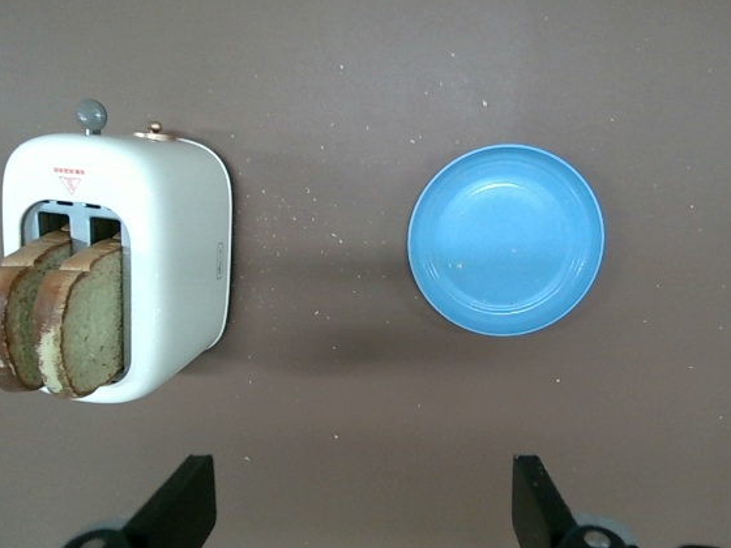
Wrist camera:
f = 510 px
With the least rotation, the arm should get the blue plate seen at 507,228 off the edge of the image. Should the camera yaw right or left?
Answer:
Left.
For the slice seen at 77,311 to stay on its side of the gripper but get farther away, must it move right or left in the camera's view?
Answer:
Left.
